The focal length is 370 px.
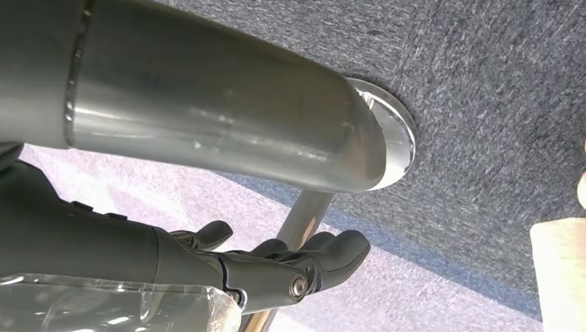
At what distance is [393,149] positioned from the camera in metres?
0.792

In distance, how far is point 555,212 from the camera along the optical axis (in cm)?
77.2

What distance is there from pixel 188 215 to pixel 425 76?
112.5cm

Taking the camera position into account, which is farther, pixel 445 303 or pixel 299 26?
pixel 445 303

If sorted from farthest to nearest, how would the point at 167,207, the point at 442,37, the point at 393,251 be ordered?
the point at 167,207, the point at 393,251, the point at 442,37

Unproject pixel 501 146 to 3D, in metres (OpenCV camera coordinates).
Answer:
(0.397, -0.038, 0.718)

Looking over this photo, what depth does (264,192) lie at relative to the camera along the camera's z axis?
117.6 cm

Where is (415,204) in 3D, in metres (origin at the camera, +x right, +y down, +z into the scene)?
(0.299, 0.094, 0.917)

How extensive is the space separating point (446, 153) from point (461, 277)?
1.457ft

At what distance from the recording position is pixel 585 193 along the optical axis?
67.4 centimetres

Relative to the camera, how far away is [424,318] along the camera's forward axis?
1.260m

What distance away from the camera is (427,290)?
114.7 centimetres

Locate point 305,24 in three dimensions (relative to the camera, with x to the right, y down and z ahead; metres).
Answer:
(0.024, -0.275, 0.702)

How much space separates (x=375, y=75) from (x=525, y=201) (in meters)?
0.411

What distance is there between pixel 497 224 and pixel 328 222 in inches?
17.39

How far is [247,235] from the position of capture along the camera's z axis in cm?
140.2

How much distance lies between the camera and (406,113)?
0.740 m

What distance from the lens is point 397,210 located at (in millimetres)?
958

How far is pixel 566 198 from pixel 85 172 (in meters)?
1.766

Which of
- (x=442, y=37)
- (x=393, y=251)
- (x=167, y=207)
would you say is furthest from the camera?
(x=167, y=207)

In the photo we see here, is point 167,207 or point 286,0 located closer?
point 286,0

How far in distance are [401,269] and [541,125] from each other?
617mm
